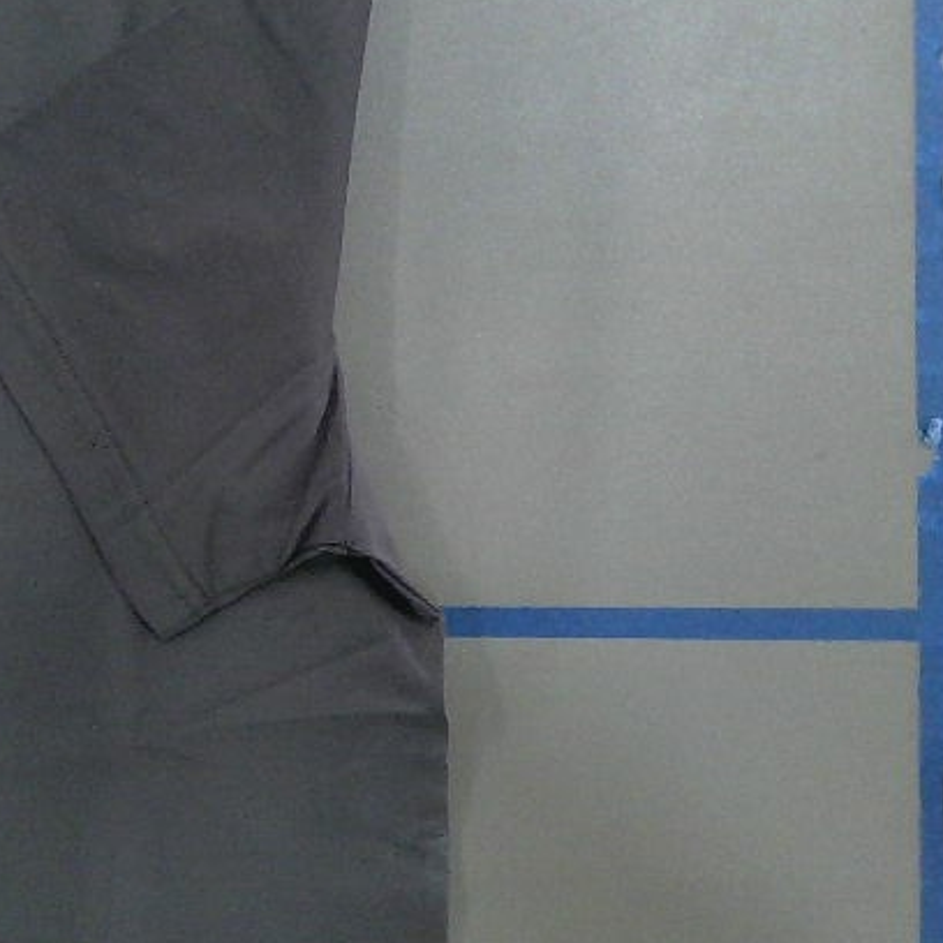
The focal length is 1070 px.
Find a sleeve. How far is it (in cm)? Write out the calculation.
Position in the image: (130, 246)
Opposite edges: (134, 32), (183, 628)
Apparent span = √((183 − 134)² + (628 − 32)²) = 598 px
Actual span ≈ 19.8 cm
Distance = focal length × actual span / apparent span = 1070 × 19.8 / 598 = 35.4 cm
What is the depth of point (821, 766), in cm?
32.9
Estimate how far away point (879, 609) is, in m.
0.33
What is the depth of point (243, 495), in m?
0.34
